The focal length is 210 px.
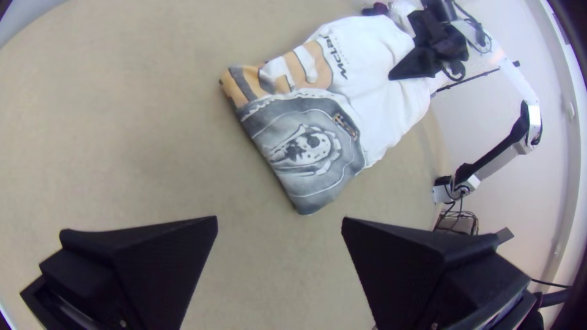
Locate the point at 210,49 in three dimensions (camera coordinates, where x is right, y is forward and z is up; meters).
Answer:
(-0.087, 0.228, 0.153)

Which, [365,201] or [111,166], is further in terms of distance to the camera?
[365,201]

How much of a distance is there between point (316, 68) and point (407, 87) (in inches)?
6.64

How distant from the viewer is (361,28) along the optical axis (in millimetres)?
239

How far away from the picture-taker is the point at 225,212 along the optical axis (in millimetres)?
211

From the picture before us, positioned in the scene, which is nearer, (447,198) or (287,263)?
(287,263)

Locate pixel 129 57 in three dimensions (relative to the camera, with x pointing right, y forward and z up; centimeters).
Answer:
(-17.3, 17.5, 13.1)

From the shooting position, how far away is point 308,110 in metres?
0.23

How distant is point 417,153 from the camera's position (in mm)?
464

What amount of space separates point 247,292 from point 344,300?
0.546 ft

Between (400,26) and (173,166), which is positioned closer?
(173,166)

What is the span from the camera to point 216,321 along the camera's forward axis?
0.18 metres

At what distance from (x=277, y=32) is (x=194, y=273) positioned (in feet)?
1.12

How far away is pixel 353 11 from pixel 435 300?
0.66 metres

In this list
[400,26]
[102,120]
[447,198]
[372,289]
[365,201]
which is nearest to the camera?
[372,289]

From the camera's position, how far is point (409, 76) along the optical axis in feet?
0.84

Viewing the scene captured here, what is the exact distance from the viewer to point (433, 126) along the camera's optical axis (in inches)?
23.07

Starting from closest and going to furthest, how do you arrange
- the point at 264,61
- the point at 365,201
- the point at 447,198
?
the point at 264,61 < the point at 365,201 < the point at 447,198

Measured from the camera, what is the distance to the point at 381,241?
2.74 inches

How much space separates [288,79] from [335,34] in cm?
10.1

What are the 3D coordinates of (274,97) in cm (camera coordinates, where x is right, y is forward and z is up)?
(-0.4, 21.5, 7.6)

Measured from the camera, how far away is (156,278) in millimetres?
55

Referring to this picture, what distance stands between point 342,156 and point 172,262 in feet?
0.69
